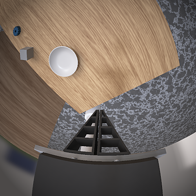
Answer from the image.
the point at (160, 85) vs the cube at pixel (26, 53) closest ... the cube at pixel (26, 53)
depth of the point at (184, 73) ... 37 inches
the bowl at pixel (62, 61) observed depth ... 14 inches
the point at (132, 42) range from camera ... 11 inches
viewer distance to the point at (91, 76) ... 15 inches
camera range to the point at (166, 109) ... 57 inches
